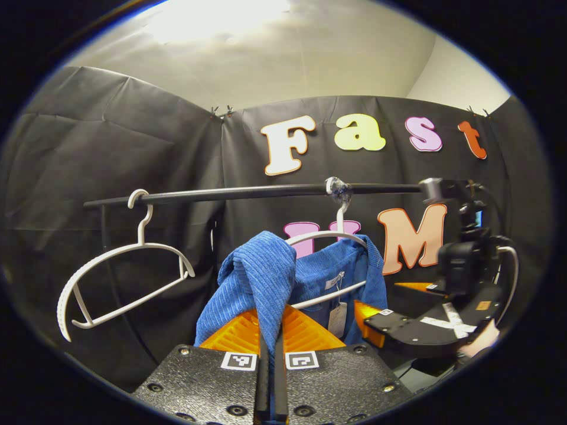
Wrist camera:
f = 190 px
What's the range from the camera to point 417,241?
roughly 56.1 centimetres
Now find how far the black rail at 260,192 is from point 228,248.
roughly 62.1 centimetres
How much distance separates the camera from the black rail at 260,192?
roughly 23.2 centimetres
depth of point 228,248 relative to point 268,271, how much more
roughly 65.6 centimetres
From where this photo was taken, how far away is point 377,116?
roughly 66.0 centimetres
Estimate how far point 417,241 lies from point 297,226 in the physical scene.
roughly 46.9 centimetres
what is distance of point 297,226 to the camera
roughly 71.0 centimetres
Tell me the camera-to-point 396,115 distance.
roughly 63.5 centimetres
